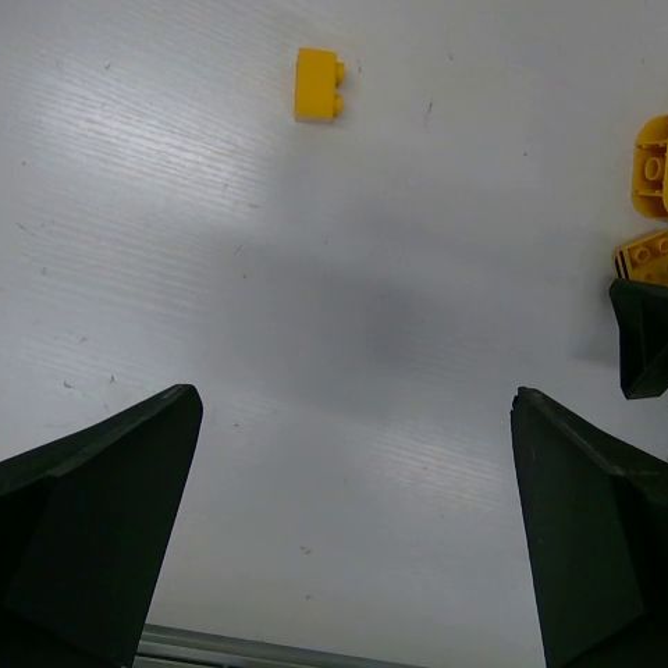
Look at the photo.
If I stand where the camera is, which way do I move my hand to go from the small yellow brick at [317, 84] to the studded yellow brick at [651, 259], left or right?

right

A lid slides in horizontally and hides the studded yellow brick at [651, 259] only after hiding the small yellow brick at [317, 84]. From which side of the image does it enter: left or right?

left

